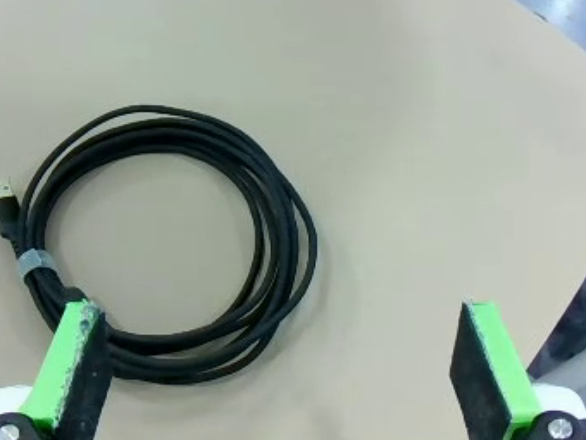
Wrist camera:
the loose coil at [280, 242] z-depth:
31.6 centimeters.
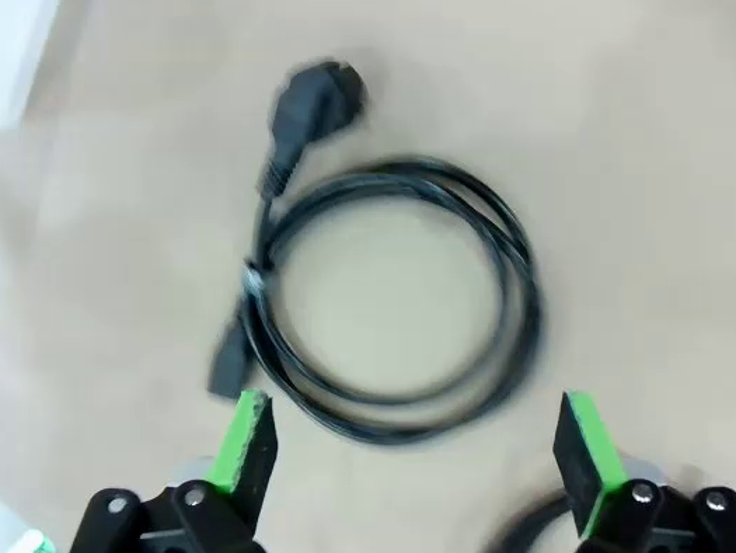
the plug coil at [523, 292] z-depth:
23.9 centimeters.
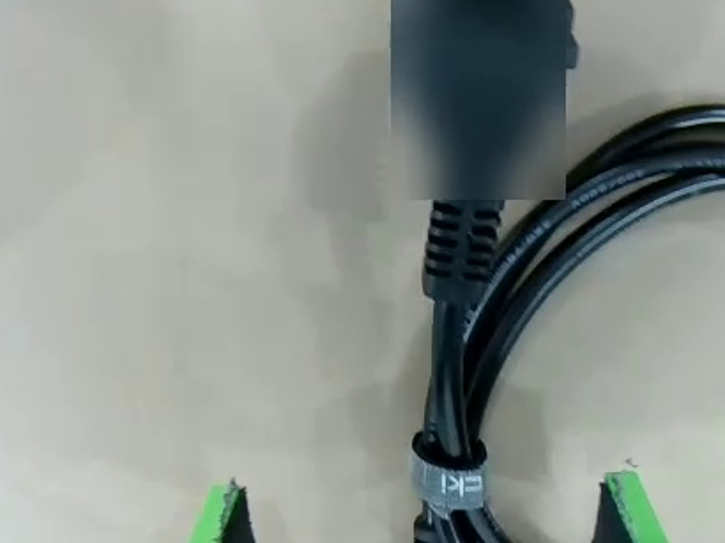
pixel [255, 407] z-depth:
15.5 centimeters.
